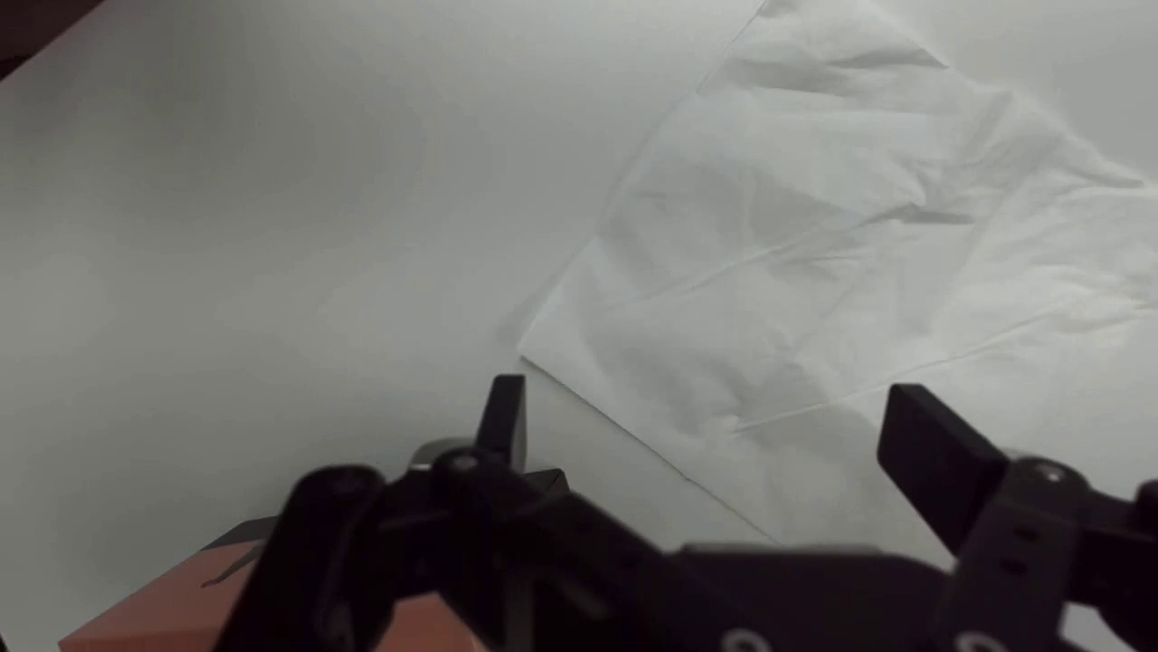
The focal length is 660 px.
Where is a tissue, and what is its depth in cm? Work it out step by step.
Location: (815, 263)
Edge pixels: (711, 492), (998, 89)
Size in the image = √((998 − 711)² + (492 − 89)²) = 495 px
Actual size ≈ 22.5 cm
Distance = focal length × actual size / size in the image = 660 × 22.5 / 495 = 30.0 cm
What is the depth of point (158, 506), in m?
0.466
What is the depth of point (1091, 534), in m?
0.111
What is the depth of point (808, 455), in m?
0.332
